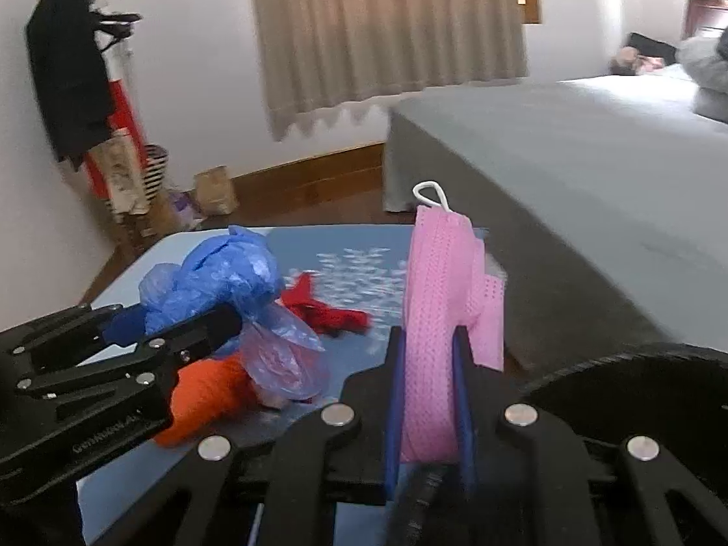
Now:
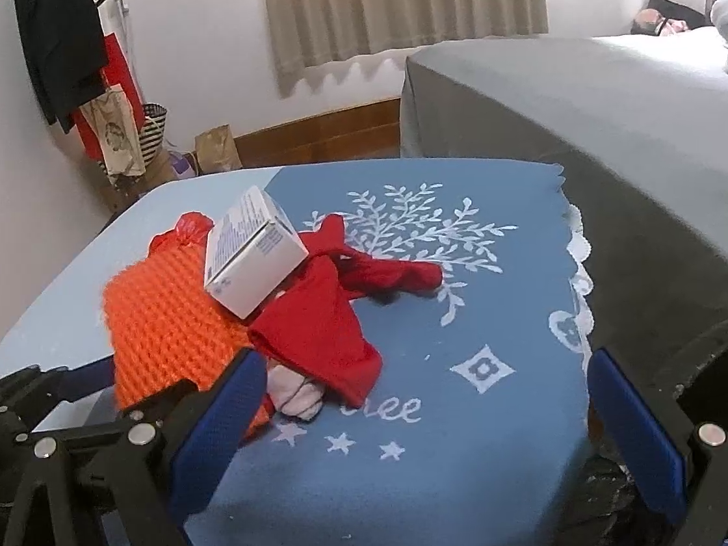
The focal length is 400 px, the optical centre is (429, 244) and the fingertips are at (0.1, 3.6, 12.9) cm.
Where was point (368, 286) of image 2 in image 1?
[325, 327]
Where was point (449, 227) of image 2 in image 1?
[386, 284]
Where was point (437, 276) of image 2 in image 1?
[368, 321]
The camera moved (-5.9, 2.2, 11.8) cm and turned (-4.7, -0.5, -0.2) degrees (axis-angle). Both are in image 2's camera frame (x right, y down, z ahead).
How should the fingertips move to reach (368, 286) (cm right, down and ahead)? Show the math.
Same point in image 1: (325, 327)
Lens distortion: too large to triangulate
Depth ≈ 26.2 cm
Right of the camera ≈ -4.1 cm
Down from the camera ≈ 2.9 cm
Offset = (right, down, depth) - fingertips = (-4.1, 2.9, 26.2) - (0.1, 3.6, 12.9) = (-4.2, -0.7, 13.3) cm
Would closing now pinch that exact spot? no
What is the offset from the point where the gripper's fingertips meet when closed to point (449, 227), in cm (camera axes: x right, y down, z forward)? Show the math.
Same point in image 1: (386, 284)
Lens distortion: small
Corrected for the turn = (386, 284) rotated by (4.7, 0.5, 0.2) degrees = (390, 251)
Shift in x = 390 - 449 = -59 px
Pixels from centre = 390 - 429 = -39 px
Depth = (focal length · move right - pixels from centre · move ahead) / shift = (400 · (-5.9) - (-39) · 11.8) / (-59) = (-2360 - (-460.2)) / (-59) = -1899.8 / (-59) = 32.2 cm
Right of the camera = (x - centre x) · depth / focal length = (449 - 429) · 32.2 / 400 = 1.6 cm
Down from the camera = (y - centre y) · depth / focal length = (227 - 244) · 32.2 / 400 = -1.4 cm
Offset = (right, down, depth) - fingertips = (1.6, -1.4, 32.2) - (0.1, 3.6, 12.9) = (1.5, -5.0, 19.3) cm
Would closing now pinch that exact spot? no
